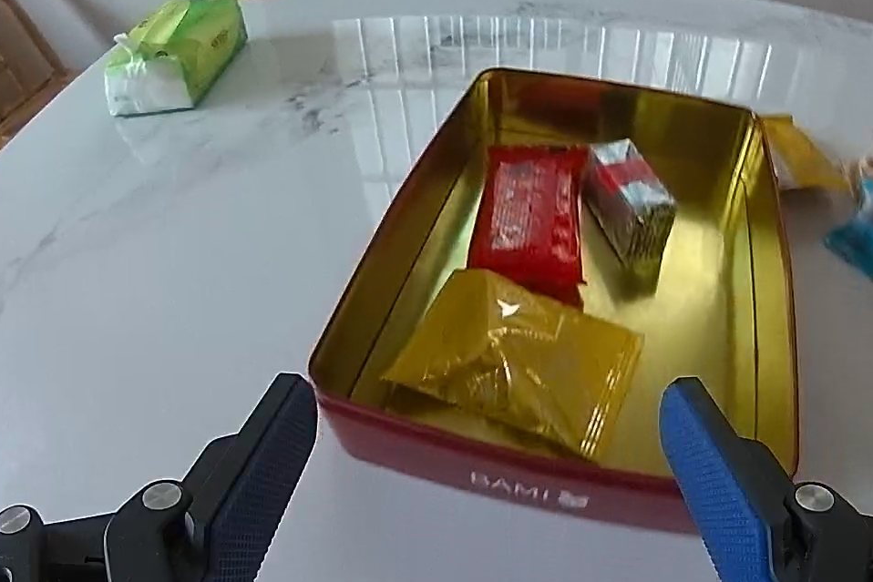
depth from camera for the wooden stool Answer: Around 45.2 inches.
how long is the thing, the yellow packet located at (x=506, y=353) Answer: My estimate is 3.7 inches.
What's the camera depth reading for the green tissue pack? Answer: That's 15.7 inches.
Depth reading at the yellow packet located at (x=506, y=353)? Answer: Around 8.8 inches.
